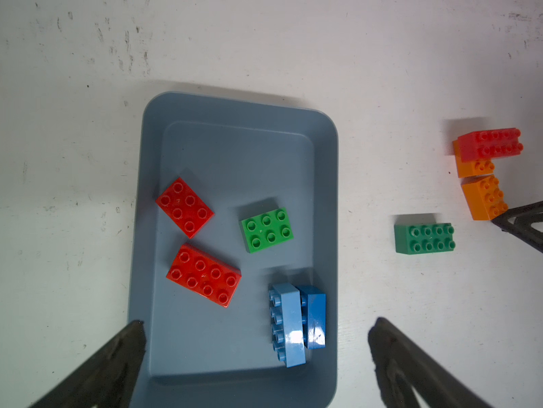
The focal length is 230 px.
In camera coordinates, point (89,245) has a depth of 21.0 centimeters.
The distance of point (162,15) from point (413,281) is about 41.2 centimeters.
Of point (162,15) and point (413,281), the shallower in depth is point (162,15).
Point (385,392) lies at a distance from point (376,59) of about 33.5 centimeters.
